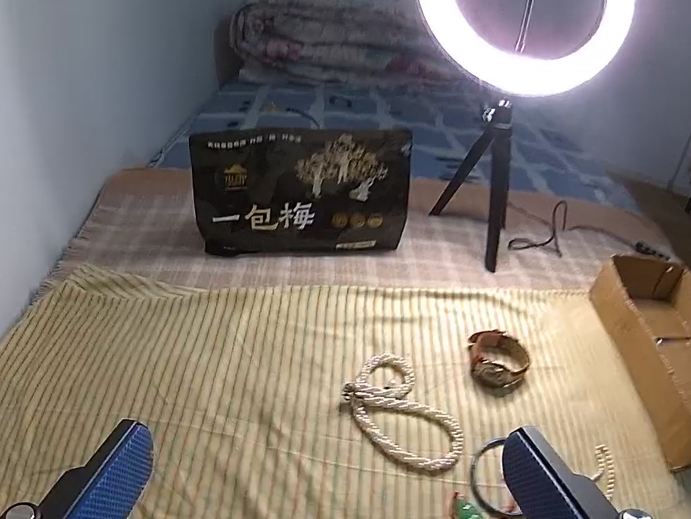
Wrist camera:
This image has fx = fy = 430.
Which way must the camera pan, left or right, for the brown-strapped watch at (492, 373) to arrive at the middle of the frame?
Right

Suppose the length of the brown-strapped watch at (492, 373) minus the length of the black bag at (269, 189) came out below zero. Must something have gone wrong?
No

Which of the brown-strapped watch at (492, 373) or the black bag at (269, 189) would be the wrong answer to 'which is bigger in real life?'
The brown-strapped watch

